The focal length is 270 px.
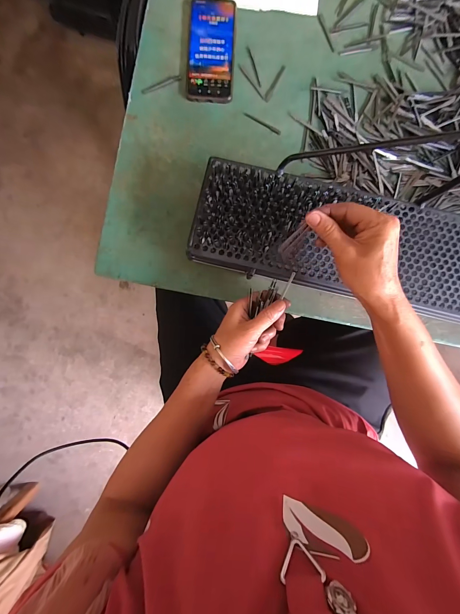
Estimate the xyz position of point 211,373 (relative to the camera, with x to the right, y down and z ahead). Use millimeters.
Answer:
(-23, 84, 338)

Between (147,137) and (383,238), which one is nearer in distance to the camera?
(383,238)

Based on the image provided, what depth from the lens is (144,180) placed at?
0.441 m

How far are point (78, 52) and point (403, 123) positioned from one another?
1.302m

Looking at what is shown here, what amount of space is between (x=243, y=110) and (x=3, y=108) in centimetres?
117.2

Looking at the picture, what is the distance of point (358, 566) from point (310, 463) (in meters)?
0.076

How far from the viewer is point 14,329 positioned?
107.3cm

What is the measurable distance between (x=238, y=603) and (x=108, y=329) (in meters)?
1.037

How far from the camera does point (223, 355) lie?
12.89 inches

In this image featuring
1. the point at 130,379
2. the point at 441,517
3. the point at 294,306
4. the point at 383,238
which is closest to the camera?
the point at 441,517

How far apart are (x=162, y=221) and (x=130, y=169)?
3.86 inches

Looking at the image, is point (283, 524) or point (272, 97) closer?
point (283, 524)

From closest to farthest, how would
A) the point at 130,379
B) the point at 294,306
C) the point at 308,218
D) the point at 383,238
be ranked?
the point at 383,238, the point at 308,218, the point at 294,306, the point at 130,379

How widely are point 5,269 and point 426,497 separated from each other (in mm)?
1376

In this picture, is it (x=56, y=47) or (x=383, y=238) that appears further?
(x=56, y=47)

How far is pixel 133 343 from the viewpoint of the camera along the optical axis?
1063 millimetres

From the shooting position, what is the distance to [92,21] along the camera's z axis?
0.974 metres

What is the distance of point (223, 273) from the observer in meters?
0.439

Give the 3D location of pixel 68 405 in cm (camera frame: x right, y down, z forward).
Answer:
(-63.7, 39.0, 106.1)

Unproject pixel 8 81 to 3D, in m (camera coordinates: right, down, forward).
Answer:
(-0.877, -0.895, 1.078)

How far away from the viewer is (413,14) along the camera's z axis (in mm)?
440

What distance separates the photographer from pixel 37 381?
1092 mm

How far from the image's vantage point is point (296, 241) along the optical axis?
366 mm
